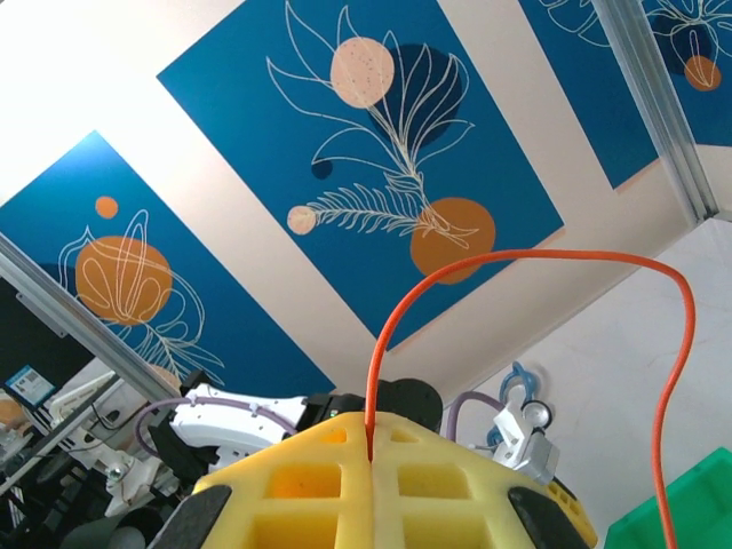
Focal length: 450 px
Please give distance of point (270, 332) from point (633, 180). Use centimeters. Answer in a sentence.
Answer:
As the crow flies, point (270, 332) to point (633, 180) is 73 cm.
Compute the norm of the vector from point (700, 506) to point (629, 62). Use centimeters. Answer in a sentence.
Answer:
The distance of point (700, 506) from point (629, 62) is about 66 cm.
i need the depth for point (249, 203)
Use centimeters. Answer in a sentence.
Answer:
The image puts point (249, 203) at a depth of 75 cm.
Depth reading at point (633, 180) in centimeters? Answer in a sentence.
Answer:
In camera coordinates, point (633, 180) has a depth of 83 cm.
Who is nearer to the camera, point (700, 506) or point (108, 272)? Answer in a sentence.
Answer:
From the camera's viewpoint, the closer of point (700, 506) and point (108, 272) is point (700, 506).
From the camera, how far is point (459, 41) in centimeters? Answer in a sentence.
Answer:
Along the camera's viewing axis, point (459, 41) is 71 cm out.
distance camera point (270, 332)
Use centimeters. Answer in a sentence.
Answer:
The image puts point (270, 332) at a depth of 84 cm.
